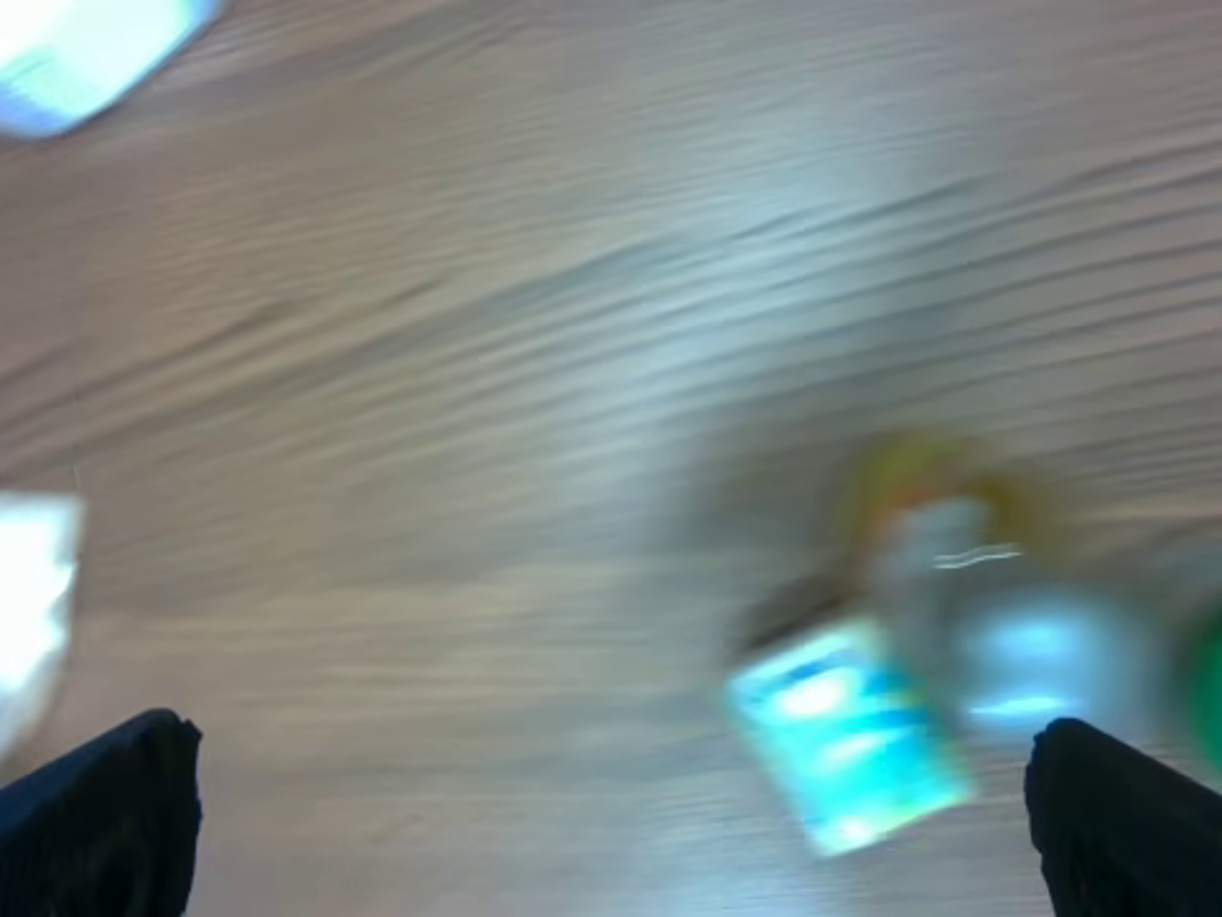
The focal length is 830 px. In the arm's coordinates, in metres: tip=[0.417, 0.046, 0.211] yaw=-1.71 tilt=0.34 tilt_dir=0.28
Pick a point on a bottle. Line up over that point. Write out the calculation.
Bottle: at (26, 64)
Spot straight below the gripper: (720, 478)
Gap right in the picture ≈ -0.250 m
Gap up in the picture ≈ 0.150 m
Picture right, in the arm's axes = (cos(yaw), sin(yaw)) = (cos(-1.71), sin(-1.71)) = (-0.139, -0.990)
Picture up, in the arm's axes = (-sin(yaw), cos(yaw)) = (0.990, -0.139)
Move = gap right × picture right + gap up × picture up = -0.250 × (-0.139, -0.990) + 0.150 × (0.990, -0.139) = (0.183, 0.227) m
New position = tip + move = (0.417, 0.046) + (0.183, 0.227) = (0.600, 0.273) m
Length of the move = √(0.183² + 0.227²) = 0.292 m
Lined up already (within 0.02 m)? 0.292 ≥ 0.02, so no
